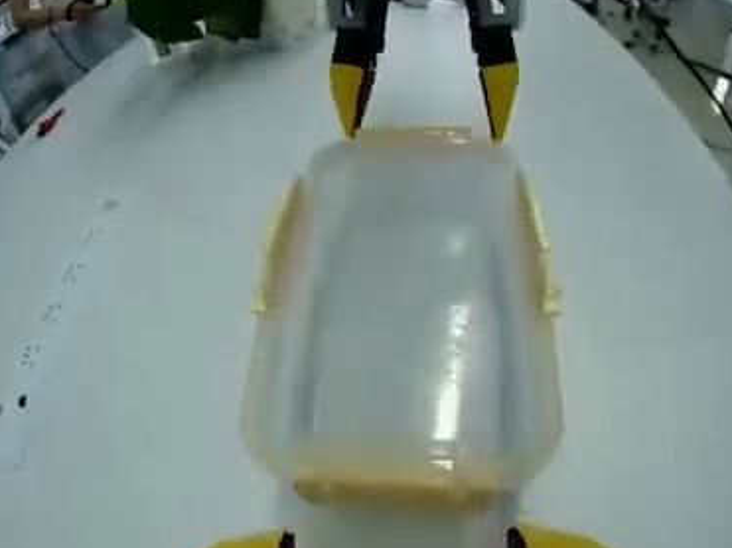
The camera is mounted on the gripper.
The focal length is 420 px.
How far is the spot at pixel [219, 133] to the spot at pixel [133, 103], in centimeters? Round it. 28 cm.
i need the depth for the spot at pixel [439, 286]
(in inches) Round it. 9 in.
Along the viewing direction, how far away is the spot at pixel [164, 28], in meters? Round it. 0.49 m.
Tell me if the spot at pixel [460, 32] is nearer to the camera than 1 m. Yes.
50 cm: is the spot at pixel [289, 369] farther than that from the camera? No.
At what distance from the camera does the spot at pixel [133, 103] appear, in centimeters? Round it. 54 cm.
